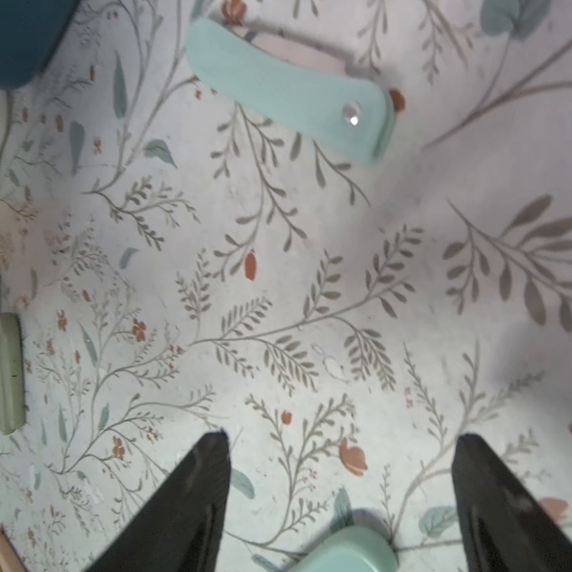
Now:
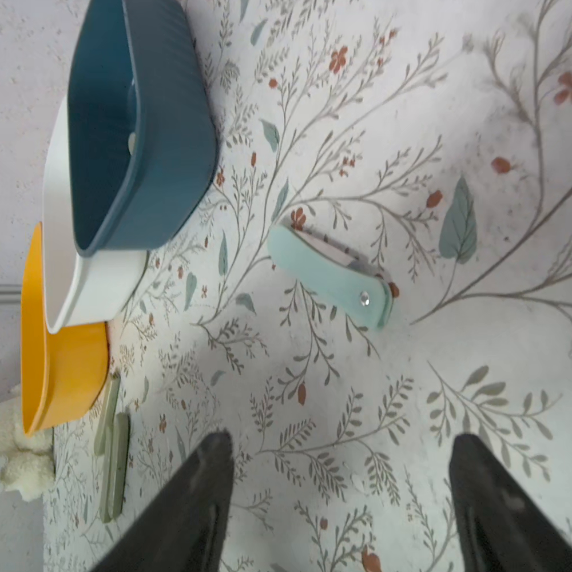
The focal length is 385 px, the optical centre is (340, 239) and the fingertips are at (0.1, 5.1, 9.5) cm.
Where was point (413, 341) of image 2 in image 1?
[425, 174]
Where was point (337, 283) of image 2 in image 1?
[304, 100]
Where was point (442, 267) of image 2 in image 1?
[483, 52]
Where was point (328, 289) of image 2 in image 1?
[288, 110]
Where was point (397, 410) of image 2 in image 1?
[395, 273]
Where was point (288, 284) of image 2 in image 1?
[222, 117]
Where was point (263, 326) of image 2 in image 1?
[188, 183]
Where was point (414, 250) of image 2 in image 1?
[435, 31]
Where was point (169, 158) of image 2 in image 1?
out of view
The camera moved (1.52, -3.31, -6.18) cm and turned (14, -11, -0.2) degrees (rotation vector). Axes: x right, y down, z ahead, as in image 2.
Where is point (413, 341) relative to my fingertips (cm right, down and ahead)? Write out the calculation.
In image 1: (425, 174)
Lens distortion: small
With the camera's turn undone = (425, 174) rotated by (-14, 11, 0.2) degrees = (506, 268)
Shift in x = 506 − 413 = 93 px
Pixels from centre = 506 − 340 = 166 px
Depth = (focal length × move right − pixels from centre × move ahead) / shift = (385 × 1.52 − 166 × (-6.18)) / 93 = (585.2 − (-1025.88)) / 93 = 1611.08 / 93 = 17.3 cm
Right of the camera ≈ 3.3 cm
Down from the camera ≈ 4.3 cm
Offset = (right, down, depth) − fingertips = (3.3, 4.3, 17.3) − (0.1, 5.1, 9.5) = (3.2, -0.8, 7.8) cm
Would closing now pinch that exact spot? no
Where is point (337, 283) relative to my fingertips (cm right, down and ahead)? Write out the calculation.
In image 1: (304, 100)
Lens distortion: small, but non-square pixels can throw off triangulation
Depth by eye ≈ 19.8 cm
Right of the camera = (x − centre x) × depth / focal length = (337 − 340) × 19.8 / 385 = -0.2 cm
Down from the camera = (y − centre y) × depth / focal length = (283 − 239) × 19.8 / 385 = 2.3 cm
Offset = (right, down, depth) − fingertips = (-0.2, 2.3, 19.8) − (0.1, 5.1, 9.5) = (-0.3, -2.8, 10.3) cm
Would closing now pinch that exact spot? no
